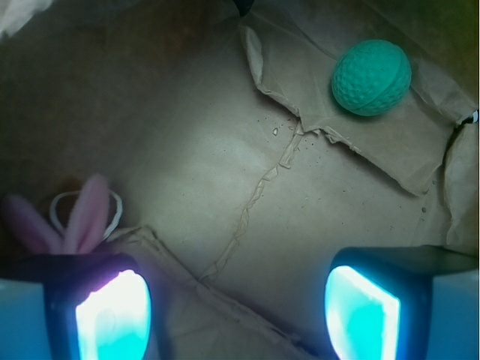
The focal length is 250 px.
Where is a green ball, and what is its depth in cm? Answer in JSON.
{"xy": [372, 75], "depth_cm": 12.3}
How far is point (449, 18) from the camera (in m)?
0.113
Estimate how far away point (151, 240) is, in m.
0.131
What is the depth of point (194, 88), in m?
0.151
